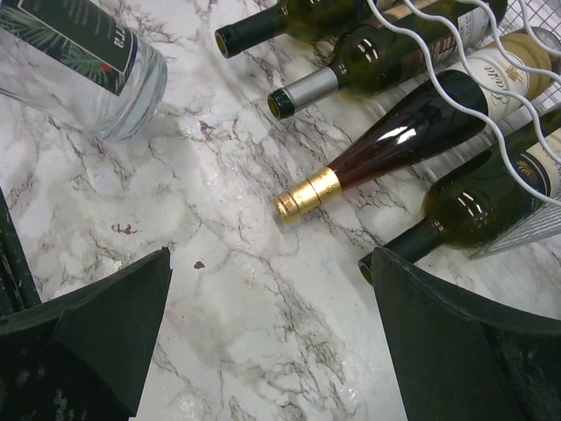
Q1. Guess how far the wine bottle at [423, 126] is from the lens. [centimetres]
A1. 32.6 centimetres.

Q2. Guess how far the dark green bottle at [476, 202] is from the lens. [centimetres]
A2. 29.7 centimetres.

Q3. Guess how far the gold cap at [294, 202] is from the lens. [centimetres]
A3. 32.0 centimetres.

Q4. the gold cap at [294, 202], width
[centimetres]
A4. 2.6 centimetres.

